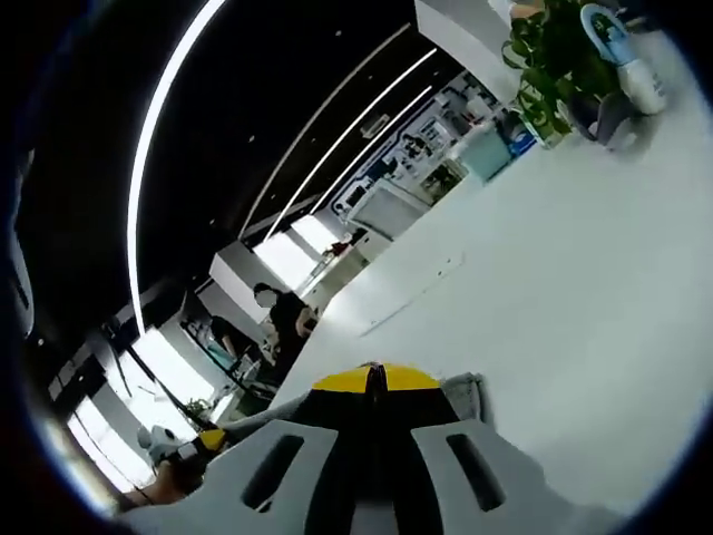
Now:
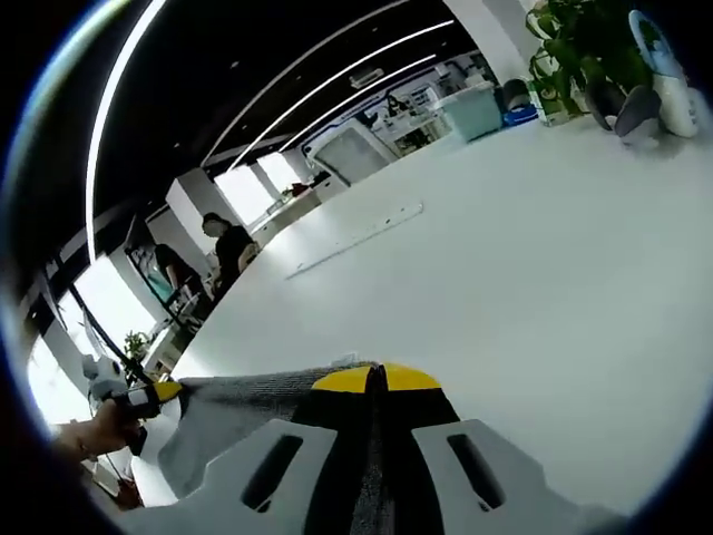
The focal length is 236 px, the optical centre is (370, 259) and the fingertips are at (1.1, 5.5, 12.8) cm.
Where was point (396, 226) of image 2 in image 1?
[446, 276]
